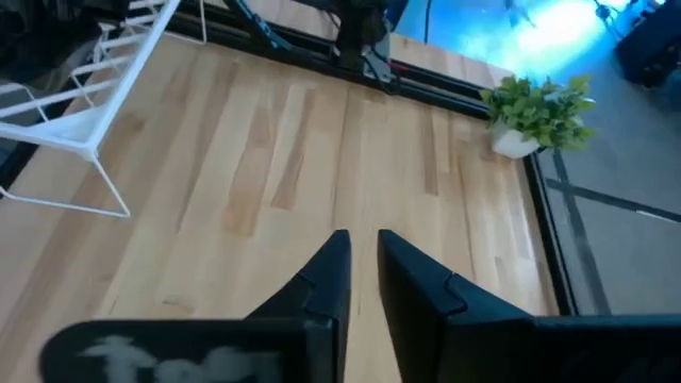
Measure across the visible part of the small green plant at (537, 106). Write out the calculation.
Physical size ≈ 9.4 cm
Endpoints: (537, 85), (538, 144)
Apparent size = √((538 - 537)² + (144 - 85)²) = 59 px
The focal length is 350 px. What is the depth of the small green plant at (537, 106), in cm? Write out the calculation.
Distance = focal length · physical size / apparent size = 350 · 9.4 / 59 = 55.8 cm
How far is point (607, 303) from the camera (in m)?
1.616
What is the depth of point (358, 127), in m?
0.575
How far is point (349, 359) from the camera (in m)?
0.392
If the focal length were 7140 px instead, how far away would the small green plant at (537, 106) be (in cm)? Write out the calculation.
Distance = focal length · physical size / apparent size = 7140 · 9.4 / 59 = 1137.6 cm
